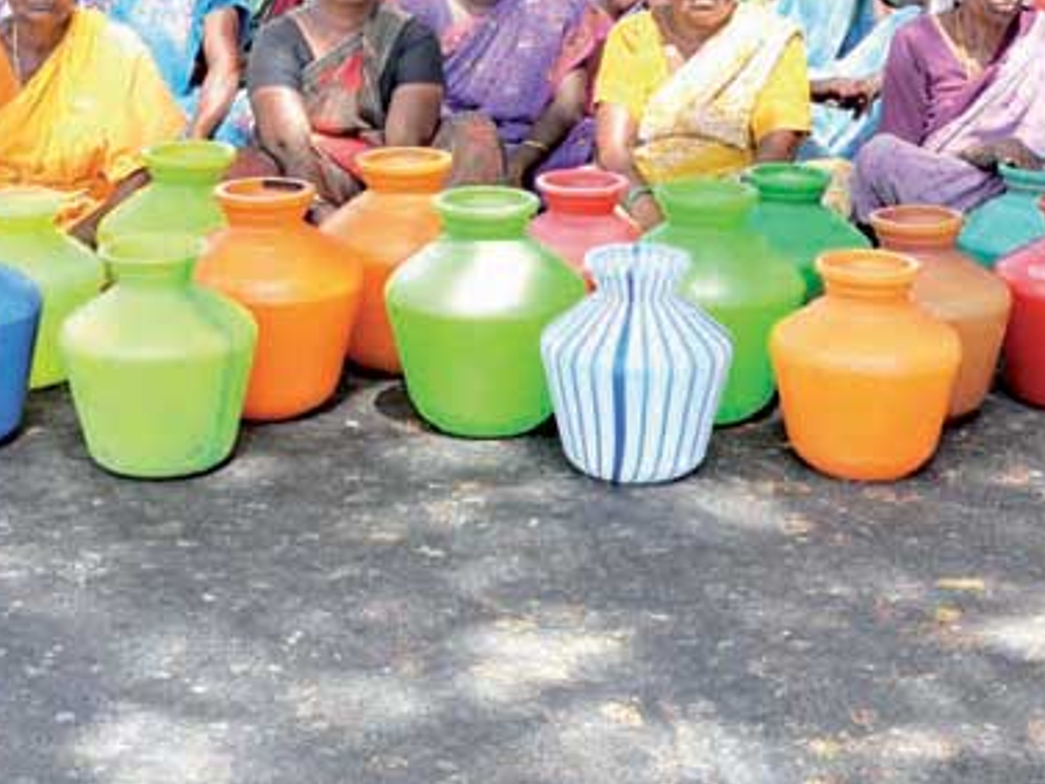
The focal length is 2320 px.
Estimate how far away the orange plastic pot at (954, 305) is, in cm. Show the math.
Edge pixels: (888, 207), (975, 413)
Actual size ≈ 41.3 cm
Size in pixels = sqrt((975 - 888)^2 + (413 - 207)^2) = 224 px
Depth = focal length * actual size / size in pixels = 2320 * 41.3 / 224 = 427.8 cm
